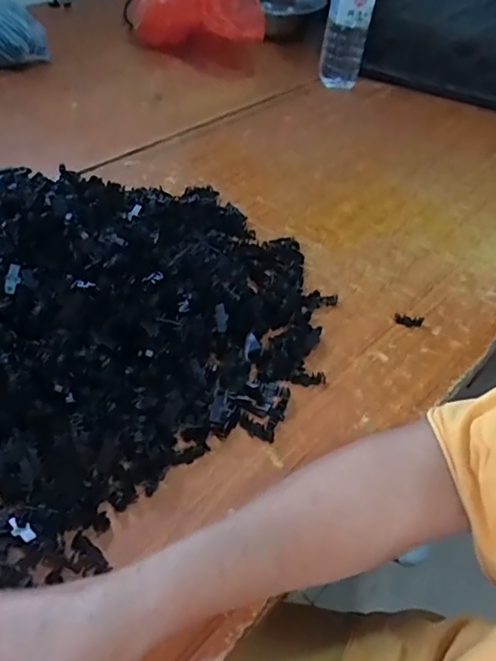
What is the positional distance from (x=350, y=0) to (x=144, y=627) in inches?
35.12

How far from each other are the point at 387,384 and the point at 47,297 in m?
0.312

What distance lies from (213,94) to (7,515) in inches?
31.26

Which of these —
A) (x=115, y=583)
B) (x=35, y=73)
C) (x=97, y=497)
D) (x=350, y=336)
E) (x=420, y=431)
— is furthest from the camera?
(x=35, y=73)

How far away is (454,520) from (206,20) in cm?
80.4

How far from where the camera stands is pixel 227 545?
0.305m

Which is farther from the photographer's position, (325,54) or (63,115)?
(325,54)

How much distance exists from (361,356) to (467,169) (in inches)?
16.96

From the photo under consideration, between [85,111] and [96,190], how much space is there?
30.9 centimetres

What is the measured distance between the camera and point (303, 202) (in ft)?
2.217

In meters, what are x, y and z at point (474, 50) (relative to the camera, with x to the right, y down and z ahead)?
(0.390, -0.481, 0.915)

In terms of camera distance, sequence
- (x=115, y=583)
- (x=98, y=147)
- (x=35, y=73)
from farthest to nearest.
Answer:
(x=35, y=73)
(x=98, y=147)
(x=115, y=583)

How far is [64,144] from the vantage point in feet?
2.499

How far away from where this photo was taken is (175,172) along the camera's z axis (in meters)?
0.704

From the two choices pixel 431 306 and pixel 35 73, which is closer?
pixel 431 306

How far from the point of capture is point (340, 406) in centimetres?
48.6

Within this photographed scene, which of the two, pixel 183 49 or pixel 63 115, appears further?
pixel 183 49

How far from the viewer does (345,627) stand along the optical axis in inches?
17.97

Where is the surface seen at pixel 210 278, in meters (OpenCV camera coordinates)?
(-0.036, -0.050, 0.522)

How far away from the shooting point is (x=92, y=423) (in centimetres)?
42.4

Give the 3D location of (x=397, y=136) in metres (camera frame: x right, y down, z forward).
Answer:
(0.224, -0.290, 0.803)

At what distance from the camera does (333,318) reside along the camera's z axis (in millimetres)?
559

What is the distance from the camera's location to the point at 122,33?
98.4cm
